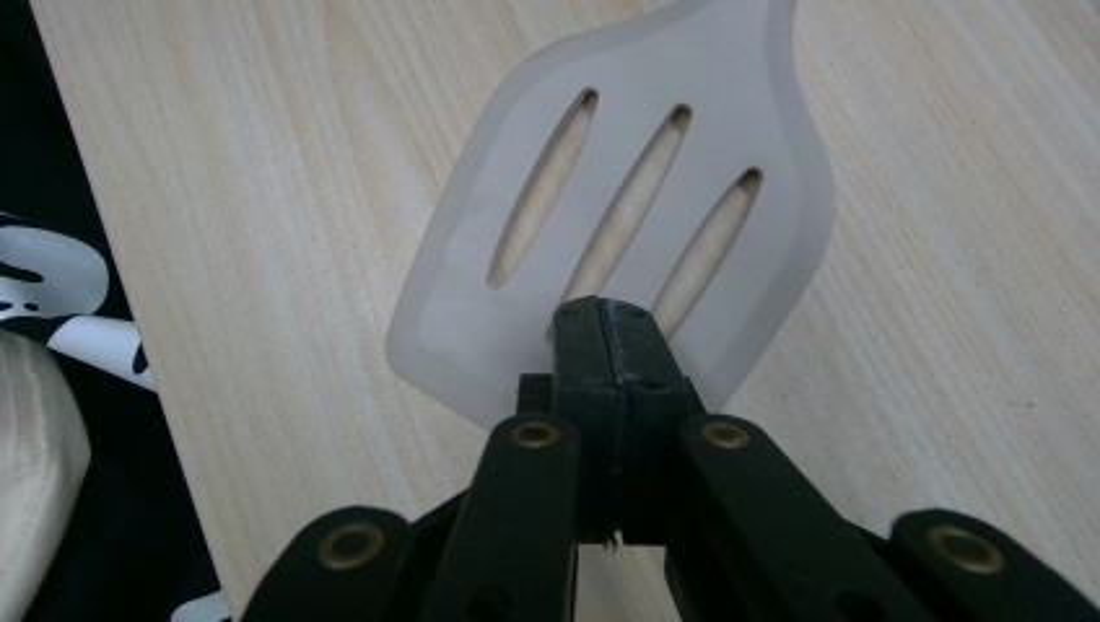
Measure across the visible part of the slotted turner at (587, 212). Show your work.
Physical size: about 8.5 cm
Opposite edges: (429, 225), (830, 194)
Apparent size = sqrt((830 - 429)^2 + (225 - 194)^2) = 402 px
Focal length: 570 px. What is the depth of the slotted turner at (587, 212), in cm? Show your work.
Depth = focal length * physical size / apparent size = 570 * 8.5 / 402 = 12.1 cm
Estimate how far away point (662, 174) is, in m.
0.12
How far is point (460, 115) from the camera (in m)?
0.13
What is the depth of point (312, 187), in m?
0.13
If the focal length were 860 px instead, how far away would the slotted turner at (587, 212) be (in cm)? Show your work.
Depth = focal length * physical size / apparent size = 860 * 8.5 / 402 = 18.2 cm
